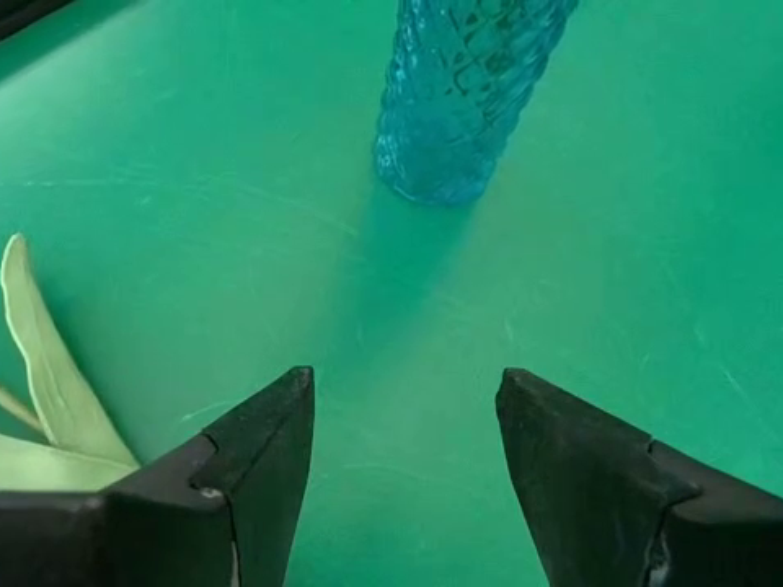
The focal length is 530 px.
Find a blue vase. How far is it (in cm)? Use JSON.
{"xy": [473, 43], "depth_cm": 15.5}
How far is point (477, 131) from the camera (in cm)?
18.6
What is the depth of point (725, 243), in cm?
23.2
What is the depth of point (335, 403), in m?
0.18
